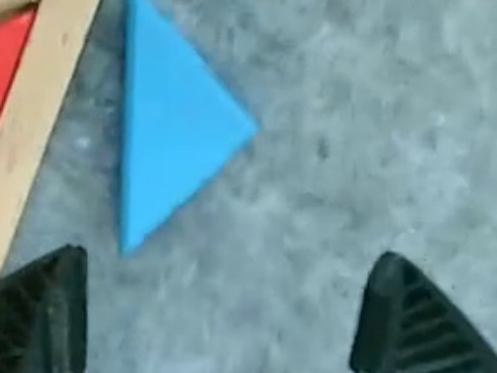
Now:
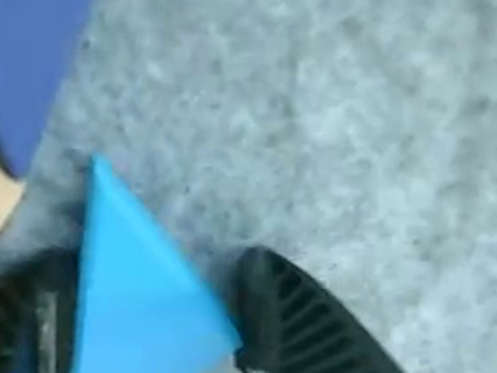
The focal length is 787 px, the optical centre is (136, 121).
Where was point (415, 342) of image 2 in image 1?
[465, 25]
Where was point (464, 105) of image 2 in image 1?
out of view
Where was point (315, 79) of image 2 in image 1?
out of view
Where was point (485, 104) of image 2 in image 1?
out of view
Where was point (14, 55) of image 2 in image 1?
out of view
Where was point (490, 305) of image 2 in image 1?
out of view
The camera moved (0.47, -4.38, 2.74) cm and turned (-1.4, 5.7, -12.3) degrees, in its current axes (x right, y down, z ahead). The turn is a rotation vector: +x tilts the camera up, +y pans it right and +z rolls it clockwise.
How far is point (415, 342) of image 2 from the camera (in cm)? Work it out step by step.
In image 1: (465, 25)
Lens distortion: small
Corrected for the turn = (465, 25) rotated by (1.4, -5.7, 12.3) degrees = (392, 71)
Shift in y = 71 − 342 = -271 px
Pixels from centre = 71 − 121 = -50 px
Depth = (focal length × move down − pixels from centre × move ahead) / shift = (787 × (-4.38) − (-50) × 2.74) / (-271) = (-3447.06 − (-137)) / (-271) = -3310.06 / (-271) = 12.2 cm
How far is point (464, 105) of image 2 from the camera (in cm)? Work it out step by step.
In image 1: out of view, so can't triangulate
Depth by eye ≈ 11.7 cm
